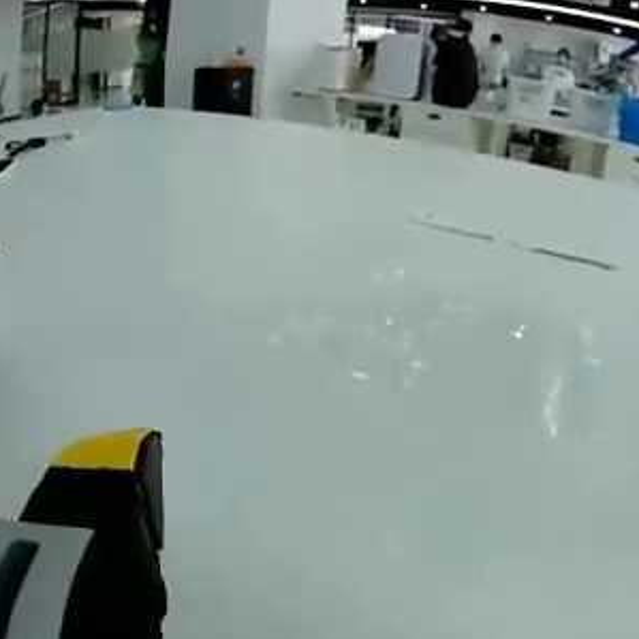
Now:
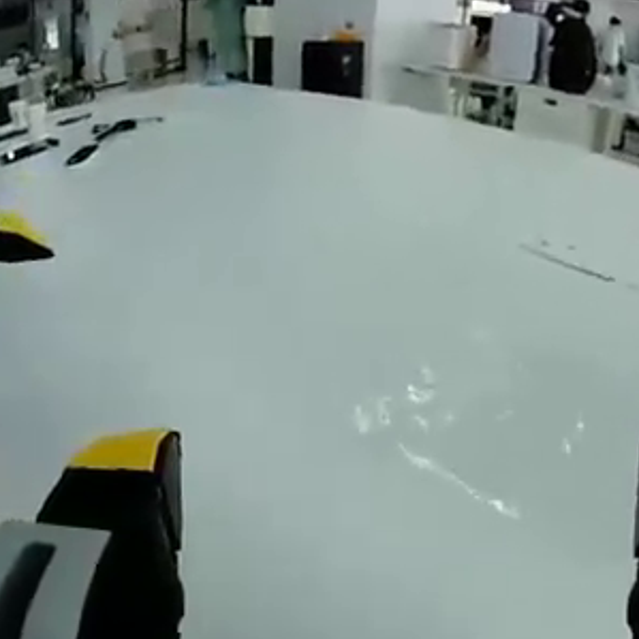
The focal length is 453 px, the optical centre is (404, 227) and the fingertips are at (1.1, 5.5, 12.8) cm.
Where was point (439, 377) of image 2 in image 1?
[357, 333]
